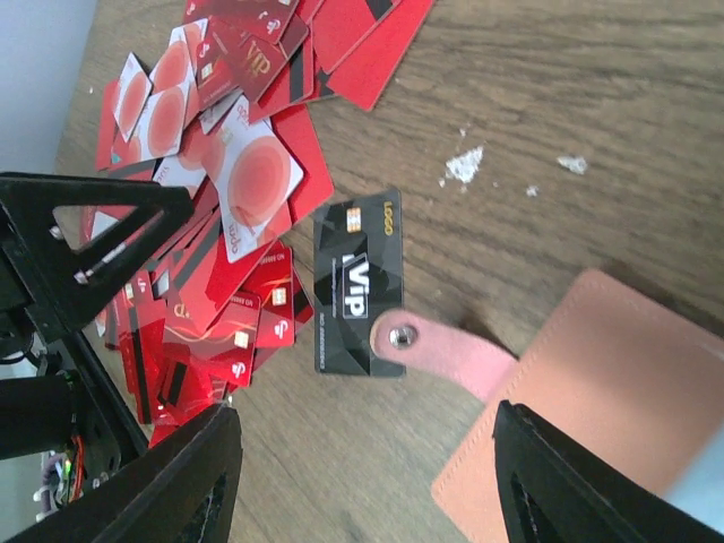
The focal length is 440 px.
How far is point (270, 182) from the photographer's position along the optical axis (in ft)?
0.831

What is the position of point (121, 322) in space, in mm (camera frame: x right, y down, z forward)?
(-181, 39, 333)

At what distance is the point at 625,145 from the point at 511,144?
0.039m

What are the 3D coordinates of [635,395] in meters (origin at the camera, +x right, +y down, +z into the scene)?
(0.087, 0.039, 0.138)

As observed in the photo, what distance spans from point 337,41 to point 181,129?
0.142m

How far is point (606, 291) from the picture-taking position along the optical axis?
0.141 m

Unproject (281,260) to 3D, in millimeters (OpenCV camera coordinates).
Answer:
(-44, -6, 246)

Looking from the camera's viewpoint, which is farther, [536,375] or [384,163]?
[384,163]

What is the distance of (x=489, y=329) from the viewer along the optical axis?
17.1 cm

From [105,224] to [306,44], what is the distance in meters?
0.244

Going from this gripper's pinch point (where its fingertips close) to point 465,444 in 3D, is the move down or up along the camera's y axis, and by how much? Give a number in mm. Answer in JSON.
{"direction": "down", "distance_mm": 30}

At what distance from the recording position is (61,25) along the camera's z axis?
503 millimetres

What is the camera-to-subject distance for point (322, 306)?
0.737ft

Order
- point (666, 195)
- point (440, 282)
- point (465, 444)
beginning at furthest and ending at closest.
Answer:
point (440, 282) > point (465, 444) > point (666, 195)

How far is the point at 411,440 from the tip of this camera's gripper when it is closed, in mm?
101

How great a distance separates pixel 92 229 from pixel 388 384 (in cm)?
34.0

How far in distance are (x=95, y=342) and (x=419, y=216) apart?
1.106ft

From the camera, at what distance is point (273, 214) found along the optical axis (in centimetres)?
24.9

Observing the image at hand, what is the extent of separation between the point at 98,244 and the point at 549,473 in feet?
0.832

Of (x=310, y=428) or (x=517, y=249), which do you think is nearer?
(x=517, y=249)

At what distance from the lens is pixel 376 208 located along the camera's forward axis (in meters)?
0.209

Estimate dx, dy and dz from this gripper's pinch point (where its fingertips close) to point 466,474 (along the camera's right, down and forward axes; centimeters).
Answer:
(3.8, 4.1, 6.8)

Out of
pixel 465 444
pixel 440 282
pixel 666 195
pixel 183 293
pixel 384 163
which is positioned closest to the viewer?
pixel 666 195

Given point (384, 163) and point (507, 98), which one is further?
point (384, 163)

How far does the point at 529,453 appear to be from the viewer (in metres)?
0.079

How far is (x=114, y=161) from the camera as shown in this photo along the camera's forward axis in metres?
0.383

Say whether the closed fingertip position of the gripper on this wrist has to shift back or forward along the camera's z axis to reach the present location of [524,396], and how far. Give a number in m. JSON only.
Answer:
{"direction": "forward", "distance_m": 0.059}
